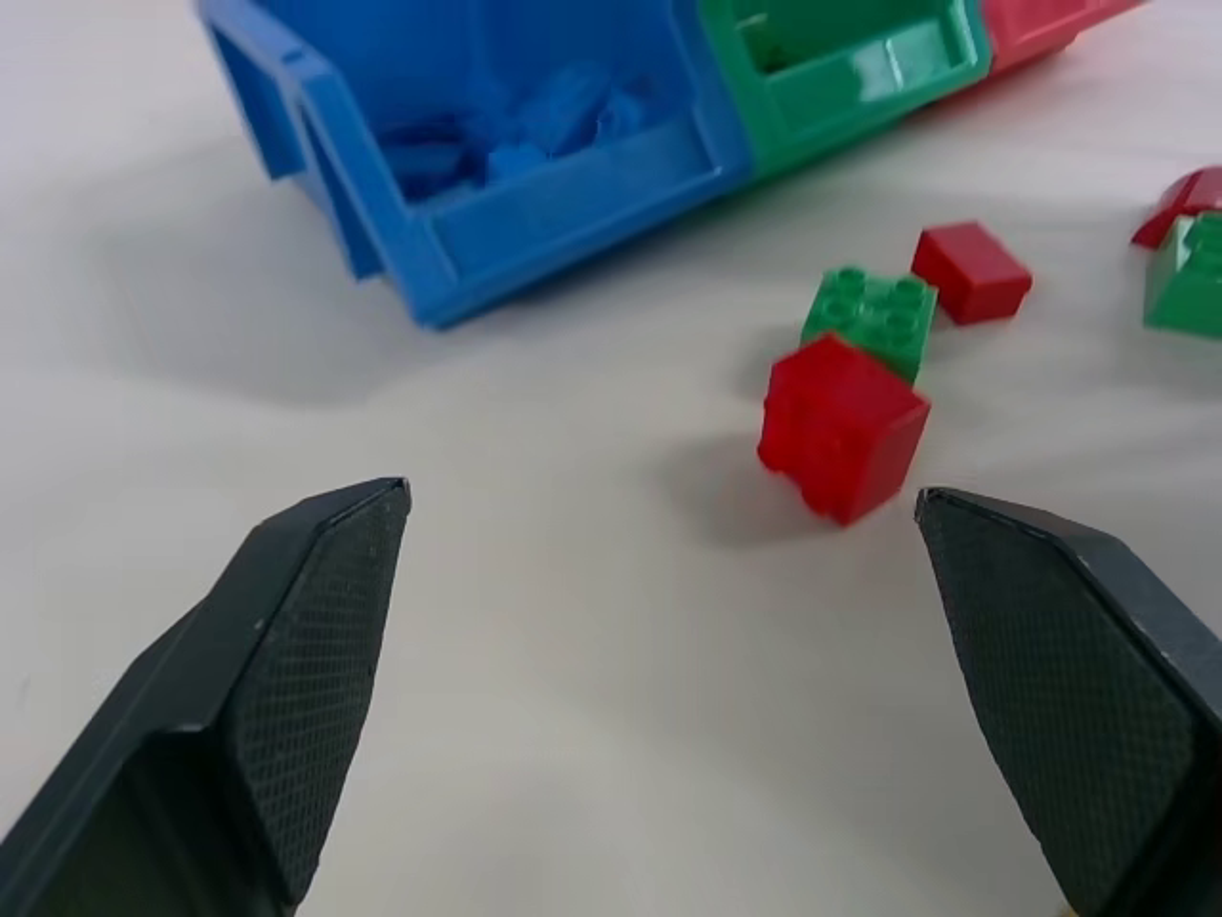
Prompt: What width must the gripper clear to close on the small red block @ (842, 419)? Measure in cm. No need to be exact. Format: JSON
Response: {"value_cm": 4}

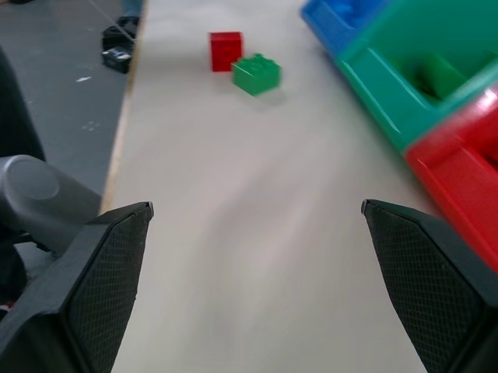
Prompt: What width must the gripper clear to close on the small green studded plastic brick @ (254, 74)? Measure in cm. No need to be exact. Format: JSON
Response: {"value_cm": 4}

